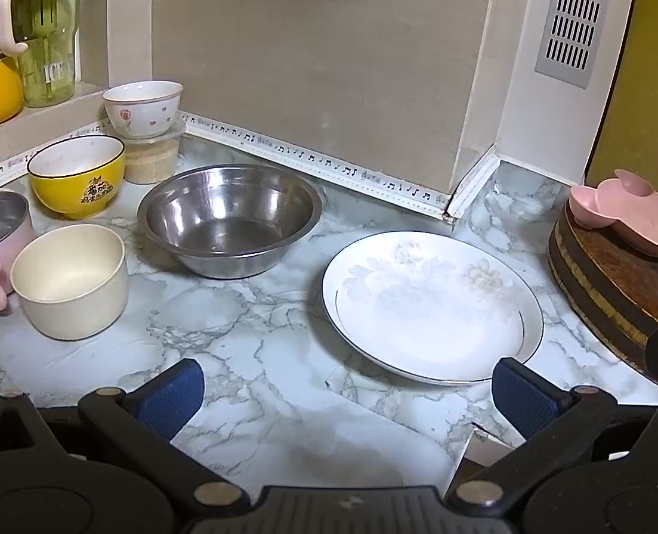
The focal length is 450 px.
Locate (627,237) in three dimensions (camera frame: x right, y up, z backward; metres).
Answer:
(0.343, 0.032, -0.430)

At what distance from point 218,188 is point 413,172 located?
0.228 m

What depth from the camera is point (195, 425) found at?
0.980 ft

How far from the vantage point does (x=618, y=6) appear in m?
0.429

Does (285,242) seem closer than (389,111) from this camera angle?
Yes

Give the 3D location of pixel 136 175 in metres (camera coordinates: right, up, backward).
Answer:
(-0.266, 0.124, -0.566)

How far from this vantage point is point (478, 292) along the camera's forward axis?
435 mm

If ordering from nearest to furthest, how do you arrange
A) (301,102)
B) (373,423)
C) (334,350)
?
(373,423) → (334,350) → (301,102)

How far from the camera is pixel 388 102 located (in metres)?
0.443

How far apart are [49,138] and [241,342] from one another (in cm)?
40.9

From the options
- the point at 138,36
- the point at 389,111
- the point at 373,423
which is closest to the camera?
the point at 373,423

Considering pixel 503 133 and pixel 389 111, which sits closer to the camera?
pixel 389 111

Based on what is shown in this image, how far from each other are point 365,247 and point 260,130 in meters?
0.228

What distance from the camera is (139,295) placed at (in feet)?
1.317

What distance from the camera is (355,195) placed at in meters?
0.506

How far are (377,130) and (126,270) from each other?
295mm

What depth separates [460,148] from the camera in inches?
16.98

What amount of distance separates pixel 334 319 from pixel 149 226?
20.5 centimetres

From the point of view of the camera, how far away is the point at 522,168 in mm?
620

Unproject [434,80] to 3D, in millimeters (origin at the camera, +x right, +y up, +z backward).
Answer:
(103, 184, -405)

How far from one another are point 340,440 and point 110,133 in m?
0.543

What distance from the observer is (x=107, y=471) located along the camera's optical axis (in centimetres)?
6.1

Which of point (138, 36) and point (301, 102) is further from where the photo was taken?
point (138, 36)
